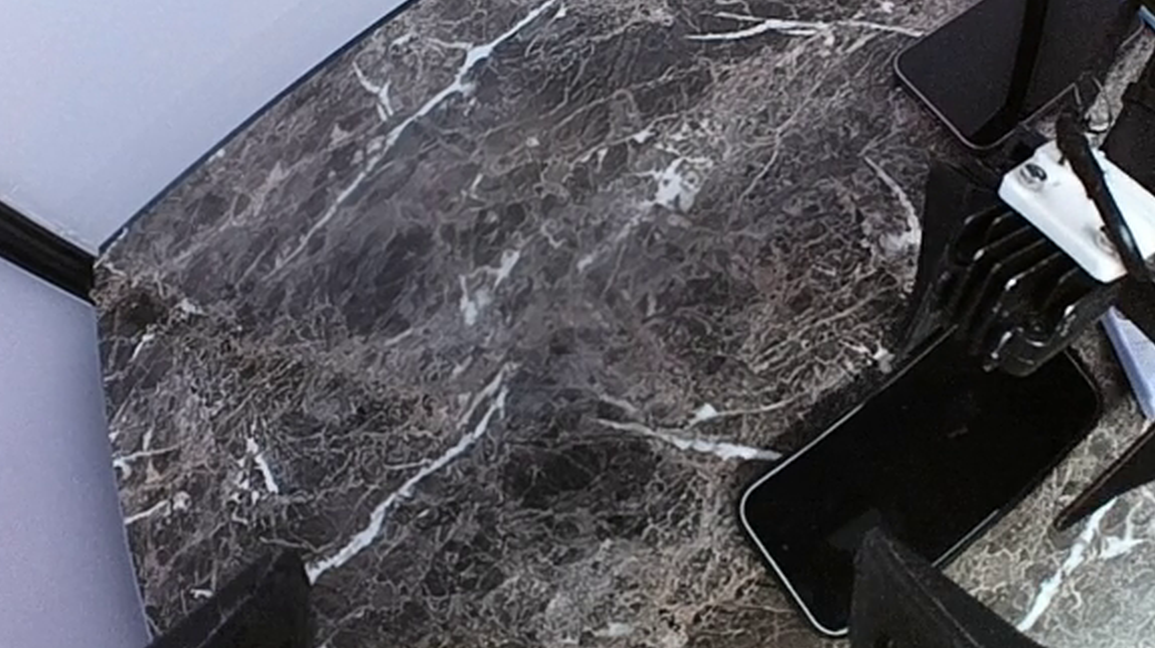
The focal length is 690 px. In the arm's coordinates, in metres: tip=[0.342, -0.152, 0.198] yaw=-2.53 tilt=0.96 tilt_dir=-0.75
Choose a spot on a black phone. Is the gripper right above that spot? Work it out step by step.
Black phone: at (938, 455)
Spot straight below the gripper: (719, 579)
Error right in the image ≈ 0.091 m
Error up in the image ≈ 0.036 m
Image right, in the arm's axes = (cos(yaw), sin(yaw)) = (cos(-2.53), sin(-2.53)) = (-0.819, -0.574)
Image up, in the arm's axes = (-sin(yaw), cos(yaw)) = (0.574, -0.819)
Move = error right × image right + error up × image up = 0.091 × (-0.819, -0.574) + 0.036 × (0.574, -0.819) = (-0.054, -0.082) m
Target = tip + move = (0.342, -0.152) + (-0.054, -0.082) = (0.288, -0.234) m
Length of the move = √((-0.054)² + (-0.082)²) = 0.098 m
Lined up (within 0.02 m)? 0.098 ≥ 0.02, so no
